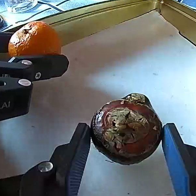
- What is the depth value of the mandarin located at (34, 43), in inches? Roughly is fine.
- About 6 inches
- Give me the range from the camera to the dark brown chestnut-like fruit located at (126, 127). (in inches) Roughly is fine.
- About 4 inches
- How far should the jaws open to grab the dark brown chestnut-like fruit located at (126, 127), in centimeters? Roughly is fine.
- About 4 centimeters
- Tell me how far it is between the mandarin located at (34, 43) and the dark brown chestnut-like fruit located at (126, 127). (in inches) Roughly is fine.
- About 4 inches
